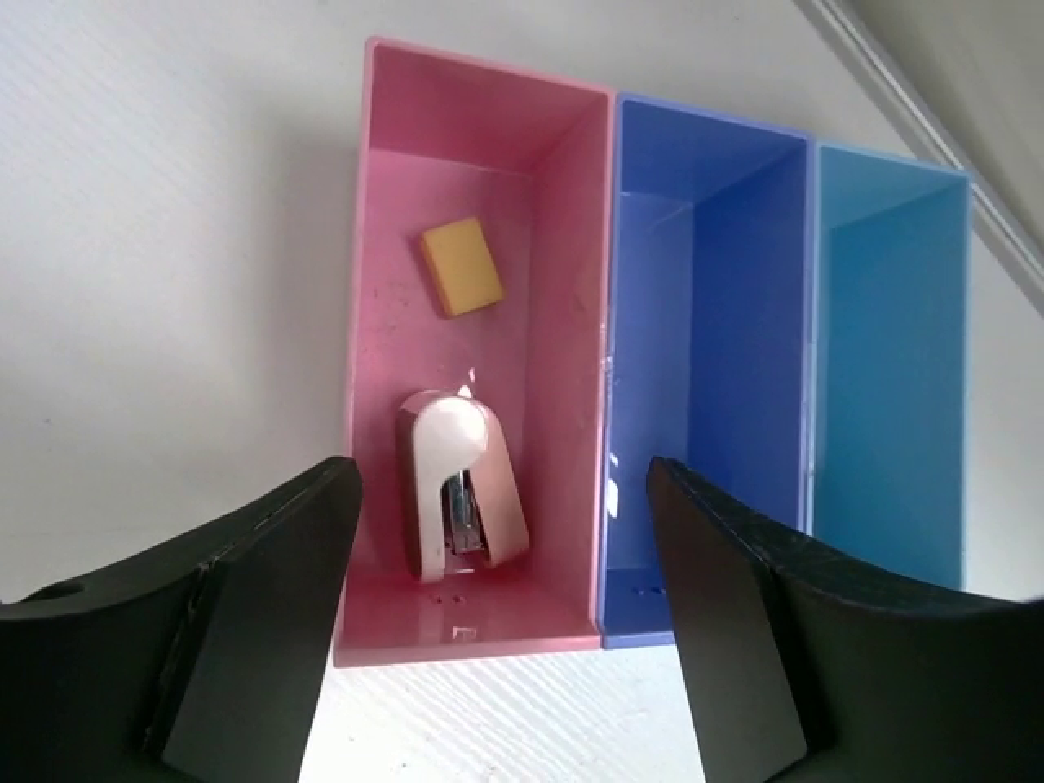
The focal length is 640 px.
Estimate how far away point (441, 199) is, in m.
0.244
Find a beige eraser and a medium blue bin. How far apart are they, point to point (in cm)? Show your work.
Beige eraser: pixel (454, 248), depth ≈ 23.2 cm
Medium blue bin: pixel (893, 216), depth ≈ 26.6 cm
Gap in the image plane ≈ 18.2 cm
Depth gap = 26.6 - 23.2 = 3.4 cm
Total distance = √(gap in the image plane² + depth gap²) = √(18.2² + 3.4²) = 18.5 cm
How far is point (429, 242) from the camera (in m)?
0.230
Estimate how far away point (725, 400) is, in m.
0.251
